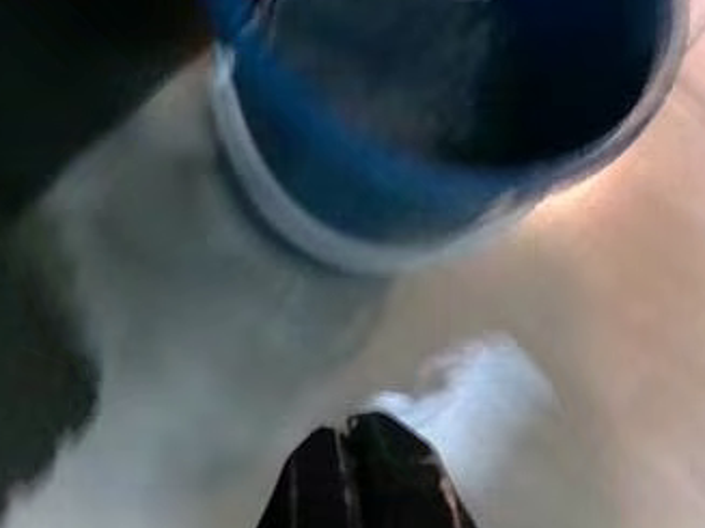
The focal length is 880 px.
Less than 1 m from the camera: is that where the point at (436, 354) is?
yes
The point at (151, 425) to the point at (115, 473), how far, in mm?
about 48 mm
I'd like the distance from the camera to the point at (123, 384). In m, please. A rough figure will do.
about 0.72 m
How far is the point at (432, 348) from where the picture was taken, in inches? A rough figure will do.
about 31 in
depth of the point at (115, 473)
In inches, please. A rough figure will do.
about 27 in
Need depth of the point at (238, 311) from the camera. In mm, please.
about 758 mm
